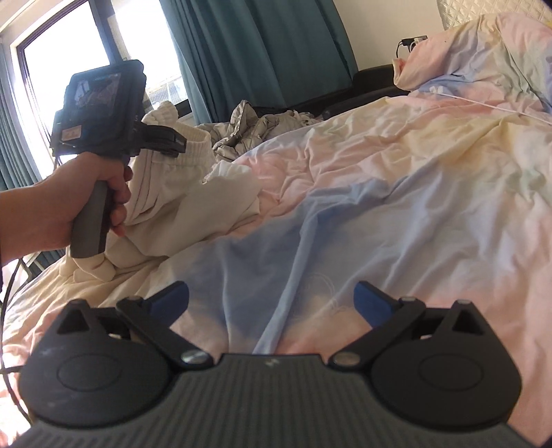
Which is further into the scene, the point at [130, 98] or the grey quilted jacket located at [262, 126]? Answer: grey quilted jacket located at [262, 126]
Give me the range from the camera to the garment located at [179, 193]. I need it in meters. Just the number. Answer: 0.387
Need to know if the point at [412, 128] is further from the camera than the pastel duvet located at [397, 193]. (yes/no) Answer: Yes
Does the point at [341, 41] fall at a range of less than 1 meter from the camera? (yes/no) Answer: No
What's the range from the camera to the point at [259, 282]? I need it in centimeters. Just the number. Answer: 27.4
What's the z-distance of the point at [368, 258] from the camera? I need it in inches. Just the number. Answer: 9.4
